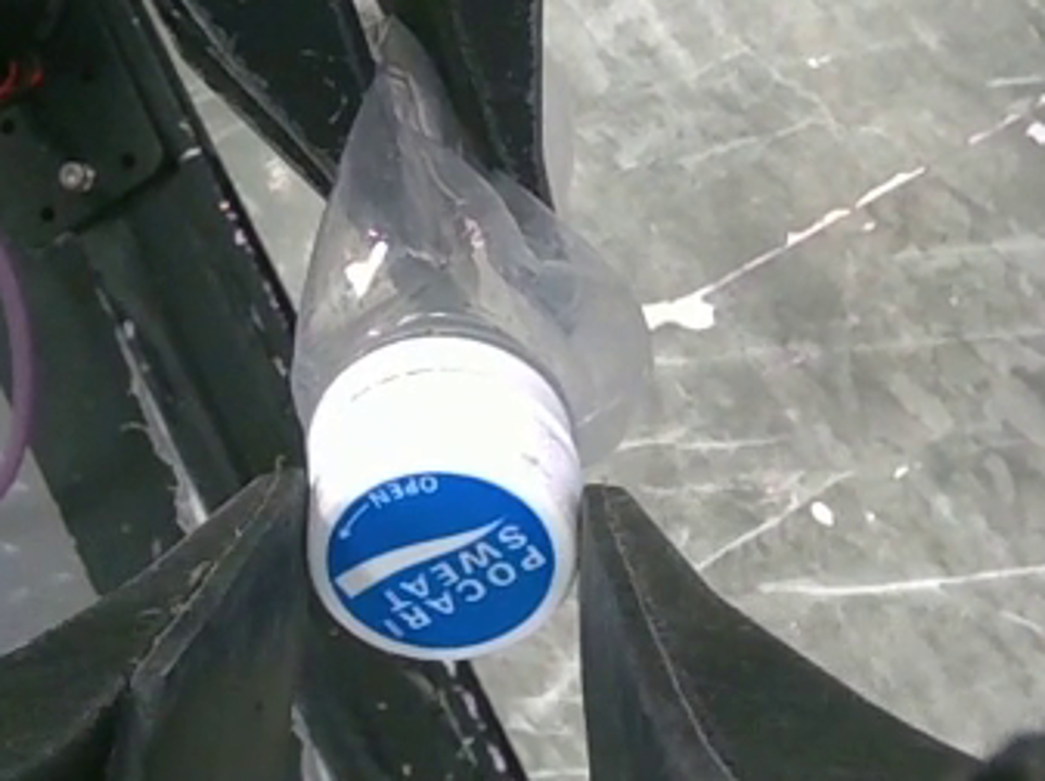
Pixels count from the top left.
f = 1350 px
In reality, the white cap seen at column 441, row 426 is 0.029 m wide.
